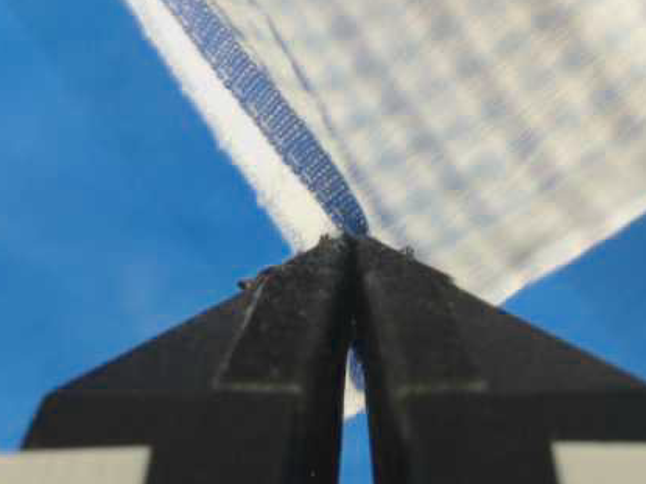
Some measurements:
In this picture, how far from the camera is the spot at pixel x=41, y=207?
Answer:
29.9cm.
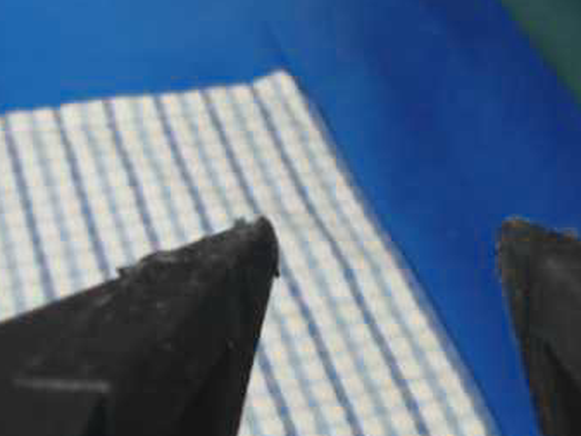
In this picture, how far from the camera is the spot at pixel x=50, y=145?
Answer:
59.4cm.
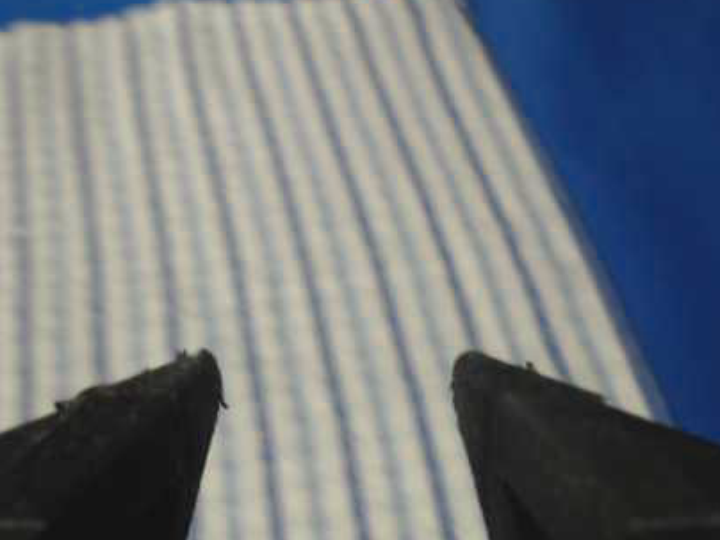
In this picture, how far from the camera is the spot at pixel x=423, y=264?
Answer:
44.6cm.
